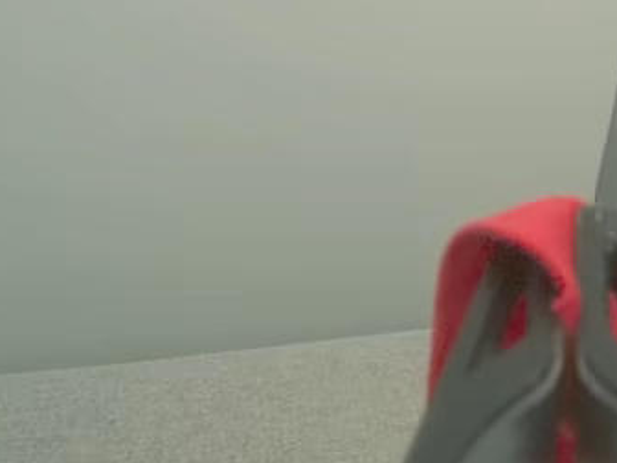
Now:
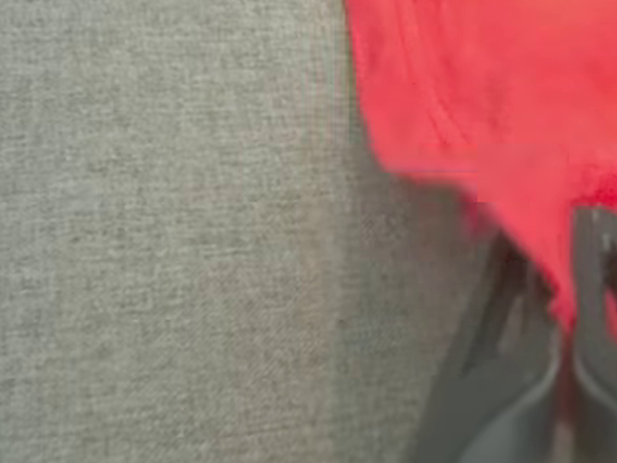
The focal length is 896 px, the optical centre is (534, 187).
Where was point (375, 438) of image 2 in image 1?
out of view
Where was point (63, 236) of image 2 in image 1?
out of view
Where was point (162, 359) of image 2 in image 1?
out of view
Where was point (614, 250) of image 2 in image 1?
on the gripper
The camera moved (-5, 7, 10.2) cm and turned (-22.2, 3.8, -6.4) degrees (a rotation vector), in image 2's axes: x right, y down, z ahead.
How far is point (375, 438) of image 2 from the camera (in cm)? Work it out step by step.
In image 1: out of view, so can't triangulate
Depth by eye ≈ 16.8 cm
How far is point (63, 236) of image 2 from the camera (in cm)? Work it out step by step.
In image 1: out of view, so can't triangulate
Depth by eye ≈ 17.2 cm
